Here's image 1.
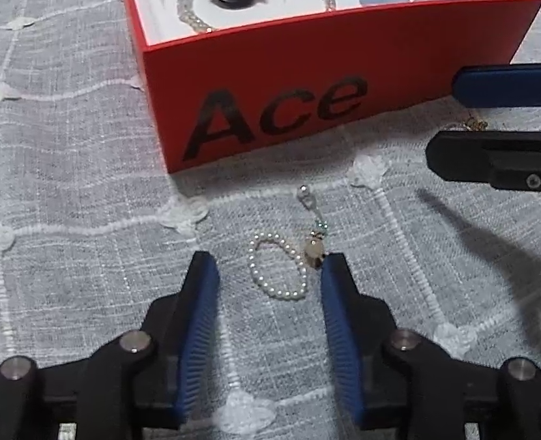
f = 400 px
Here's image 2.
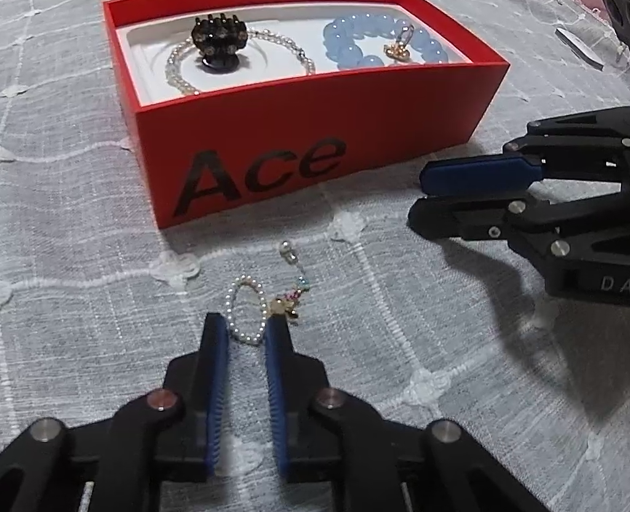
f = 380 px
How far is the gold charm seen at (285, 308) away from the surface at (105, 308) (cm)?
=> approximately 6.1 cm
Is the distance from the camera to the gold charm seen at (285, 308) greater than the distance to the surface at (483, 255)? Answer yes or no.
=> no
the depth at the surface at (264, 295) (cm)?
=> approximately 12.9 cm
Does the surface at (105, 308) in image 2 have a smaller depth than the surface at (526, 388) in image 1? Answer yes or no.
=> no
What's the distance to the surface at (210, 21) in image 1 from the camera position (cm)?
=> approximately 13.3 cm
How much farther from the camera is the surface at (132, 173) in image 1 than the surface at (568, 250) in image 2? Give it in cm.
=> 3.4 cm
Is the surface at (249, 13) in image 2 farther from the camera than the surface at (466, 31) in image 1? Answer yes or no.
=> yes
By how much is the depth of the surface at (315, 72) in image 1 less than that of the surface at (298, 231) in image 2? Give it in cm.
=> 2.3 cm
